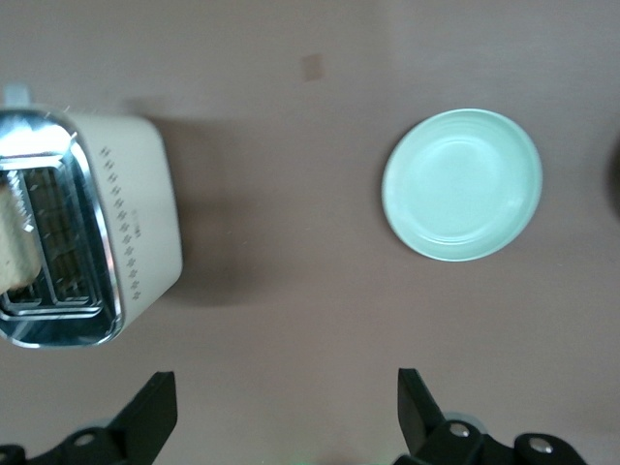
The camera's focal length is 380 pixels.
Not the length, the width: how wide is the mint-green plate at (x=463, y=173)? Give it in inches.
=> 8.0 inches.
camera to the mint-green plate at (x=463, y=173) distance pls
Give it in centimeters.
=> 49.8 centimeters.
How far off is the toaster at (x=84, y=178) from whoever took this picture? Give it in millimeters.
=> 352 millimeters.
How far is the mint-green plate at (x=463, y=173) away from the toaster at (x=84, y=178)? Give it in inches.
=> 17.4 inches.
